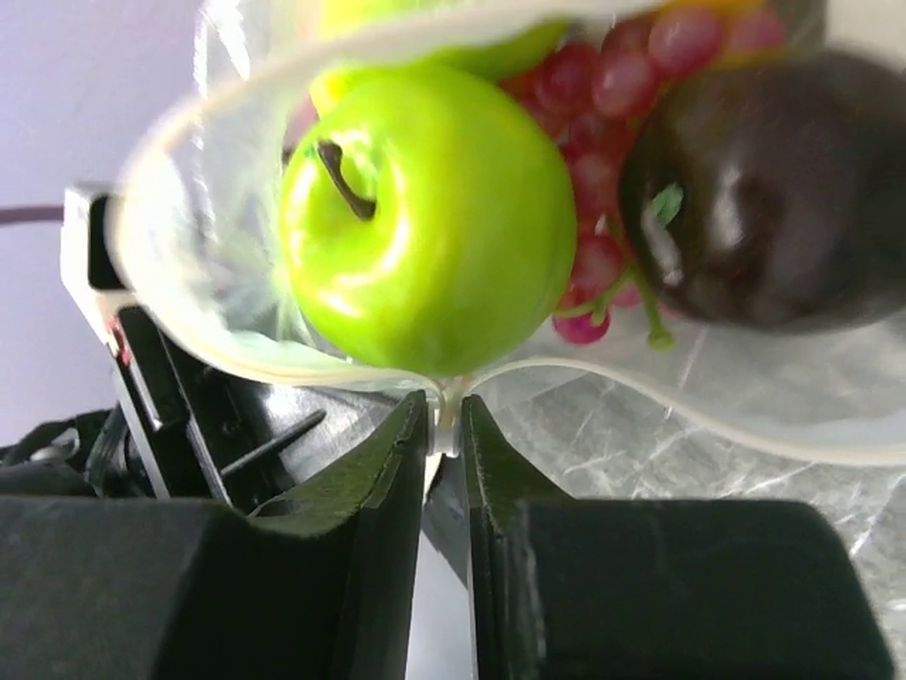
Query: Exercise: find the lateral displacement from the fingertips to the green apple at pixel [429, 227]. Reply in plain English.
Result: To be in line with the green apple at pixel [429, 227], the fingertips should slide 0.002 metres to the left.
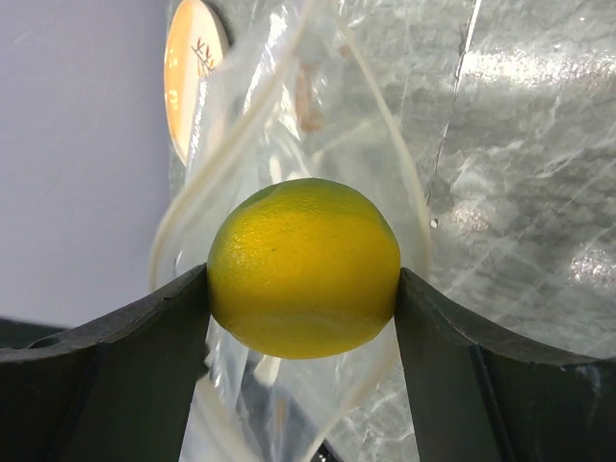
Query: Exercise: find the lateral displacement from the fingertips to the yellow fruit. Reply in plain English.
Result: To be in line with the yellow fruit, the fingertips should slide 0.002 metres to the right.
